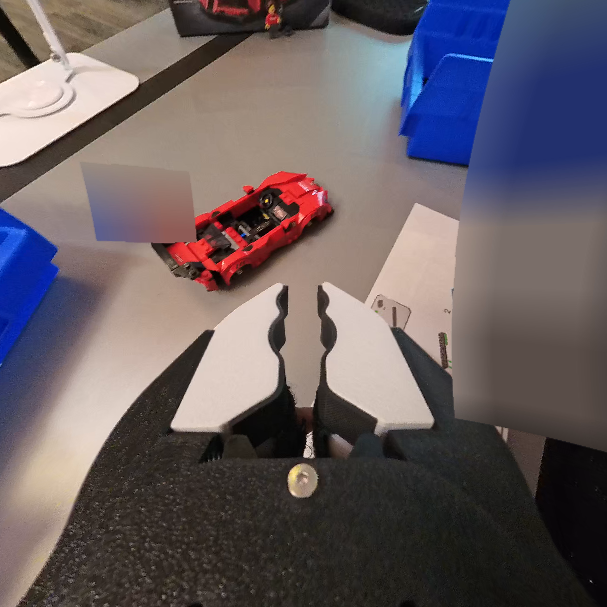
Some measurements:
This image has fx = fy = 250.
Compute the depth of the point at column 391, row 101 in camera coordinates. 0.372 metres
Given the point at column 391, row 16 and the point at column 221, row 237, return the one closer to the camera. The point at column 221, row 237
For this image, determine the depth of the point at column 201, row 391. 0.072 metres
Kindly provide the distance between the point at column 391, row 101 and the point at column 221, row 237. 0.342 metres
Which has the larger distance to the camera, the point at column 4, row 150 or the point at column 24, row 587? The point at column 4, row 150
